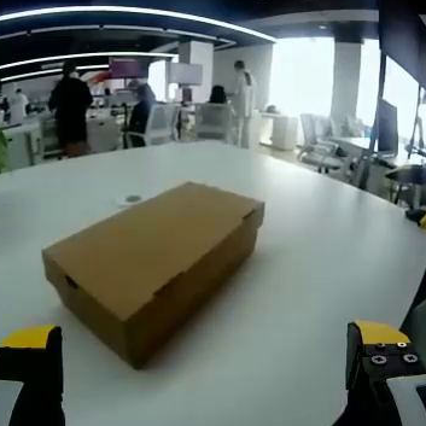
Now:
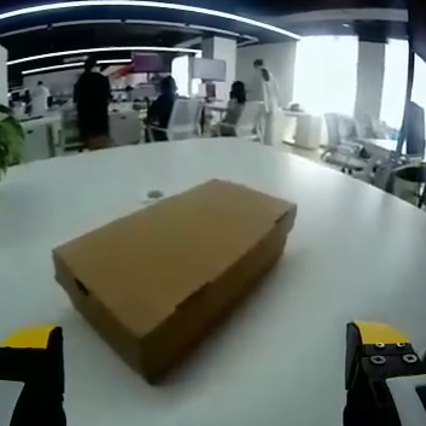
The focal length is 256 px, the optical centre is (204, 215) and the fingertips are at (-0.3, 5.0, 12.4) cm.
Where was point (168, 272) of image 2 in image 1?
[146, 265]
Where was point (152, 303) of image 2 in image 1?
[133, 292]
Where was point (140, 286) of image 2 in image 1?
[122, 278]
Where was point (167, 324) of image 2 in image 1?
[146, 309]
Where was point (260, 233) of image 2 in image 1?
[228, 229]
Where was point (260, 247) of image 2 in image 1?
[229, 242]
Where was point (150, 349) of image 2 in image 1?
[133, 333]
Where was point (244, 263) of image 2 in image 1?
[214, 257]
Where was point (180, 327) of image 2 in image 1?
[158, 314]
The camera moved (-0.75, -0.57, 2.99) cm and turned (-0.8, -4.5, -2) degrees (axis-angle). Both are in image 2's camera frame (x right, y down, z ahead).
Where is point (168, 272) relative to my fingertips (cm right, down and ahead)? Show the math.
In image 1: (146, 265)
Lens distortion: small
Corrected for the turn = (146, 265) rotated by (0.8, 4.5, 2) degrees = (165, 259)
Disparity in y = 259 - 272 = -13 px
Pixels from centre = 259 - 215 = 44 px
Depth = (focal length * move down - pixels from centre * move ahead) / disparity = (256 * (-0.57) - 44 * 2.99) / (-13) = (-145.92 - 131.56) / (-13) = -277.48 / (-13) = 21.3 cm
Right of the camera ≈ -3.1 cm
Down from the camera ≈ 4.9 cm
Offset = (right, down, depth) - fingertips = (-3.1, 4.9, 21.3) - (-0.3, 5.0, 12.4) = (-2.8, -0.1, 8.9) cm
Between the fingers? no
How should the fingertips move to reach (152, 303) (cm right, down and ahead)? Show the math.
In image 1: (133, 292)
Lens distortion: small
Corrected for the turn = (133, 292) rotated by (0.8, 4.5, 2) degrees = (152, 285)
Disparity in y = 285 - 303 = -18 px
Pixels from centre = 285 - 215 = 70 px
Depth = (focal length * move down - pixels from centre * move ahead) / disparity = (256 * (-0.57) - 70 * 2.99) / (-18) = (-145.92 - 209.3) / (-18) = -355.22 / (-18) = 19.7 cm
Right of the camera ≈ -4.3 cm
Down from the camera ≈ 7.2 cm
Offset = (right, down, depth) - fingertips = (-4.3, 7.2, 19.7) - (-0.3, 5.0, 12.4) = (-4.0, 2.2, 7.3) cm
Between the fingers? no
